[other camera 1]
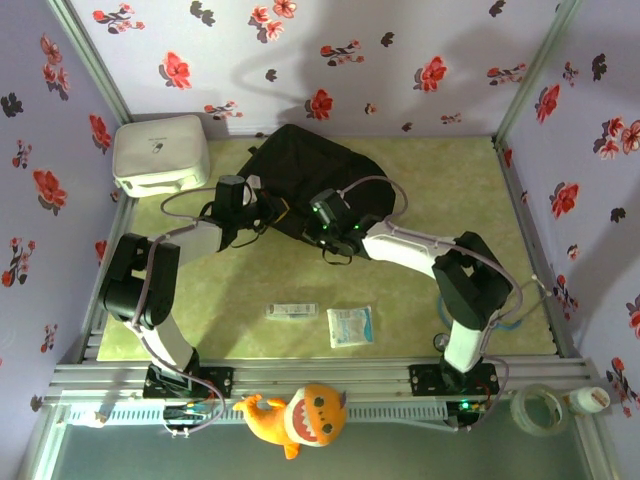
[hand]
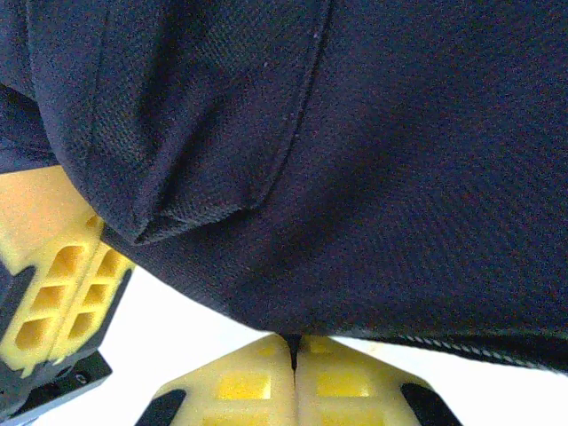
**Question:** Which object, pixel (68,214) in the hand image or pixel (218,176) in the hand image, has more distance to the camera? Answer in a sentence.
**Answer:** Ranking pixel (68,214) in the hand image and pixel (218,176) in the hand image by depth, the farther comes out as pixel (68,214) in the hand image.

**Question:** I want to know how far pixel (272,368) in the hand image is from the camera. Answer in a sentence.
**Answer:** The z-distance from the camera to pixel (272,368) in the hand image is 7.1 cm.

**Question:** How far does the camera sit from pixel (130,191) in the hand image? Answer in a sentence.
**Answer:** Pixel (130,191) in the hand image lies at roughly 7.4 cm from the camera.

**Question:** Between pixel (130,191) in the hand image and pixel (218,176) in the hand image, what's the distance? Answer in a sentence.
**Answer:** The 3D distance between pixel (130,191) in the hand image and pixel (218,176) in the hand image comes to 2.1 cm.

